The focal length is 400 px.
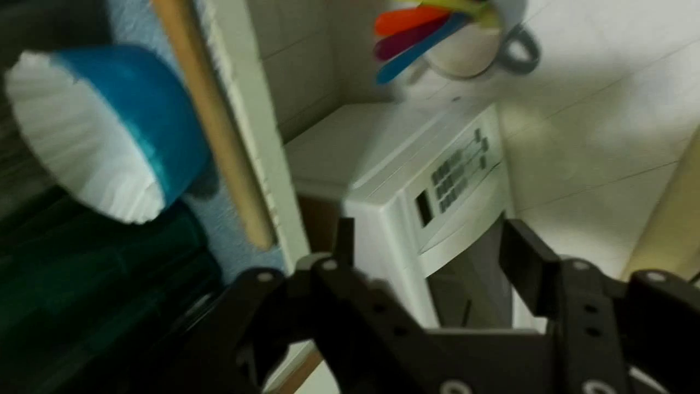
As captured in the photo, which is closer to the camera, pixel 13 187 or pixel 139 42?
pixel 139 42

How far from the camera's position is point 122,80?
238 mm

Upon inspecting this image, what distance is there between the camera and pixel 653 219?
0.479m

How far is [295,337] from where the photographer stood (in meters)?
0.118

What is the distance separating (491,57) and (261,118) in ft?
1.151

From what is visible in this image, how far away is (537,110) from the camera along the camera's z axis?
49.7 centimetres

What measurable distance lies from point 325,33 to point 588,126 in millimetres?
397

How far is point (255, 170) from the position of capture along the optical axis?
267mm

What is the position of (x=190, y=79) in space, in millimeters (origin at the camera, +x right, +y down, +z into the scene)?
(-92, -68, 228)

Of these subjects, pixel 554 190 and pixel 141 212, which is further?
pixel 554 190

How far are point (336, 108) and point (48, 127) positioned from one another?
18.82 inches

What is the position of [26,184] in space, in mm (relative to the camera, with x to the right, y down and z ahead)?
(-284, -12, 350)

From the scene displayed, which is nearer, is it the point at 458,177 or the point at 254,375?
the point at 254,375

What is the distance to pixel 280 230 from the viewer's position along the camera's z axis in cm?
29.9

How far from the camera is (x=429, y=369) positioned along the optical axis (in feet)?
0.242

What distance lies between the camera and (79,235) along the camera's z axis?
1.174 feet

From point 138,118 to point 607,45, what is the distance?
1.436 feet
